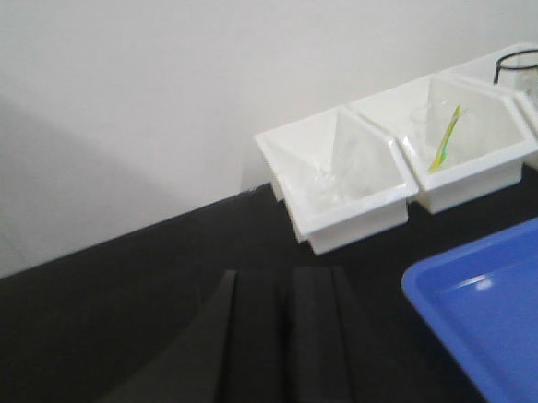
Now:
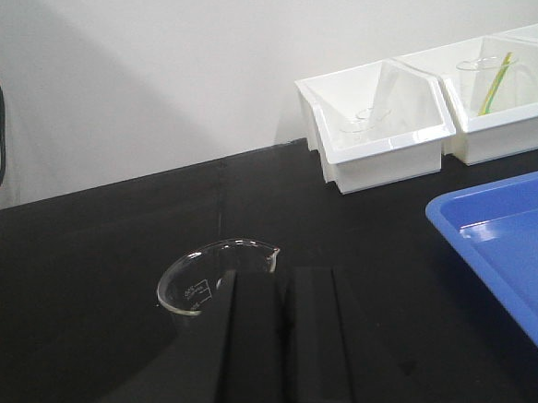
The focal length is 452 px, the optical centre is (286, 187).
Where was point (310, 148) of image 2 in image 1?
[277, 198]
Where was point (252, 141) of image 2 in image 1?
[218, 192]
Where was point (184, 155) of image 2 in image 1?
[150, 214]
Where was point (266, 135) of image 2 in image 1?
[231, 185]
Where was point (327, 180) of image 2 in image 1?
[299, 239]
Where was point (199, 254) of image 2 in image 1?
hidden
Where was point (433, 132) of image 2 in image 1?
[396, 192]
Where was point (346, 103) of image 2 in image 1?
[308, 151]
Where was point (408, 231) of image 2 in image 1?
[385, 299]
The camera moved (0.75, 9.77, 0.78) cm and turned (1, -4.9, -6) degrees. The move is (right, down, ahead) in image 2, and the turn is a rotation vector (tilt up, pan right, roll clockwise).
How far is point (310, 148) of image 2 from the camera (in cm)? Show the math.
Same point in image 1: (277, 198)
Lens distortion: small
Without the rotation = (277, 198) rotated by (-1, 4.9, 6) degrees = (314, 207)
Shift in y = 207 - 148 = 59 px
Pixels from centre = 207 - 187 = 20 px
Depth = (focal length × move down - pixels from centre × move ahead) / shift = (452 × 9.77 - 20 × 0.78) / 59 = (4416.04 - 15.6) / 59 = 4400.44 / 59 = 74.6 cm
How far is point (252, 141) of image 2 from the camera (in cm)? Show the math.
Same point in image 1: (218, 192)
Lens distortion: small
Without the rotation = (218, 192) rotated by (-1, 4.9, 6) degrees = (256, 195)
Shift in y = 195 - 141 = 54 px
Pixels from centre = 195 - 187 = 8 px
Depth = (focal length × move down - pixels from centre × move ahead) / shift = (452 × 9.77 - 8 × 0.78) / 54 = (4416.04 - 6.24) / 54 = 4409.8 / 54 = 81.7 cm
